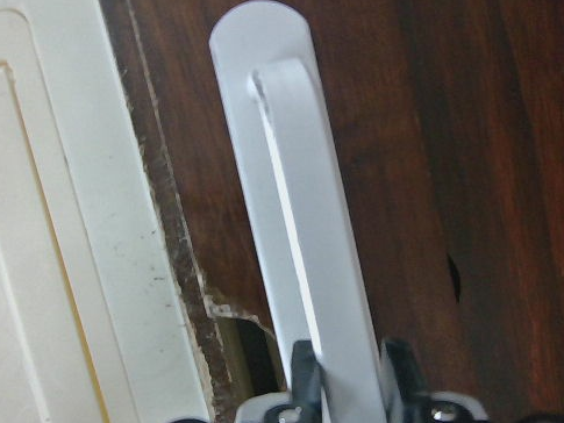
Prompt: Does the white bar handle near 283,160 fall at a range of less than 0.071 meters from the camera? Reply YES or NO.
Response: NO

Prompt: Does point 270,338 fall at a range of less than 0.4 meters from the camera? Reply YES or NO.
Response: YES

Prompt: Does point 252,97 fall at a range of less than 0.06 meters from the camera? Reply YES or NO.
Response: NO

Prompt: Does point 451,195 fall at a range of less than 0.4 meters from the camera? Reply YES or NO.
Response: YES

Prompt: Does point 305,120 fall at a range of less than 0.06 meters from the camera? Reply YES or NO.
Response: NO

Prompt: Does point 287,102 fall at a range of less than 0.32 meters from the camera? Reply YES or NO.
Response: YES

